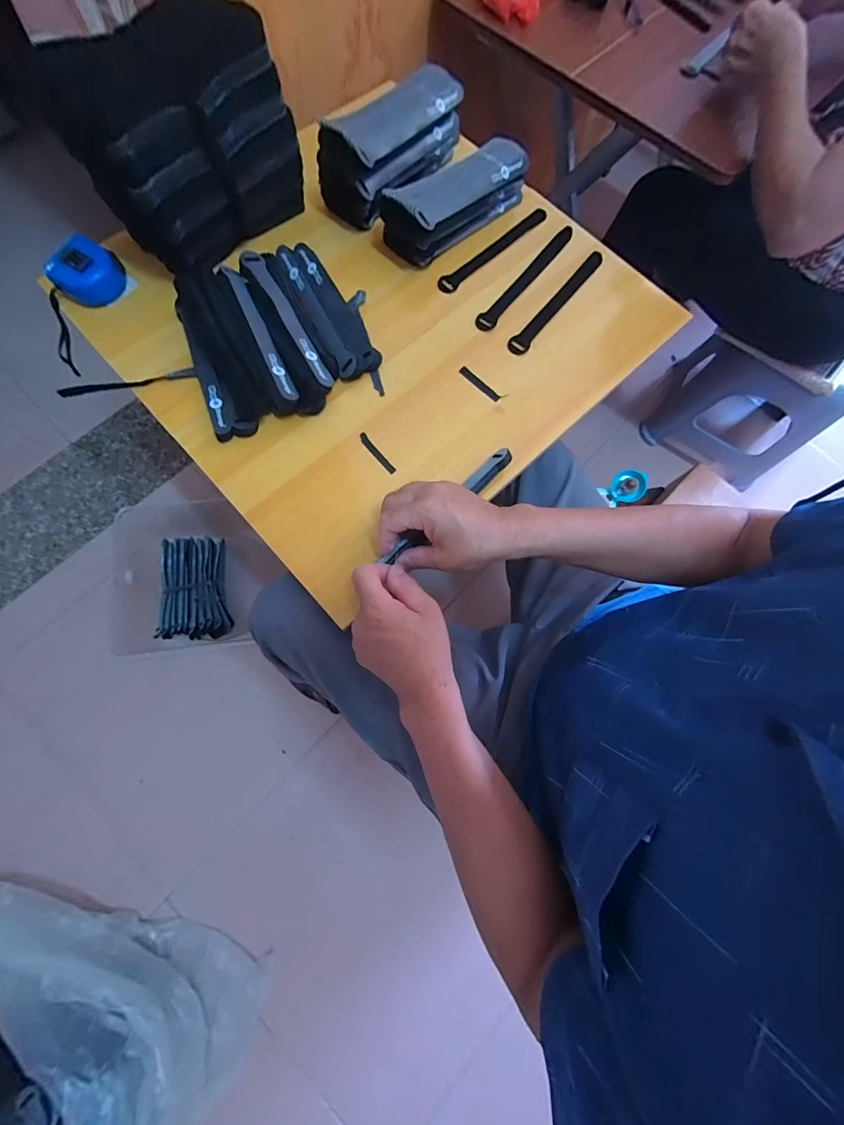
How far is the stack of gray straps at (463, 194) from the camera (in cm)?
51.2
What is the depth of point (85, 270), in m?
0.454
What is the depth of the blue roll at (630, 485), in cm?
76.7
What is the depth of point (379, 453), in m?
0.451
